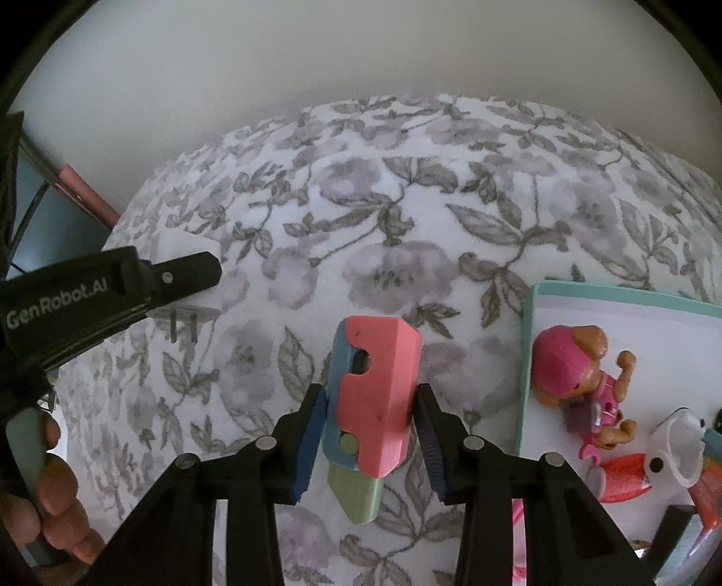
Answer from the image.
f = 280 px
Any idea how far the spot at pixel (243, 421) is from the teal-rimmed box at (525, 360)? Report lengths in mm. Format: JSON -> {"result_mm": 186}
Range to the teal-rimmed box at (525, 360)? Report lengths in mm. Format: JSON -> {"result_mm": 124}
How far from the spot at pixel (279, 452) is the spot at pixel (184, 175)? Report lengths in mm. Format: JSON -> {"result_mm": 553}
What is the distance between the spot at pixel (286, 547) and the spot at pixel (416, 327), measured point to point? Report lengths in mm. Format: JSON -> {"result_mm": 175}
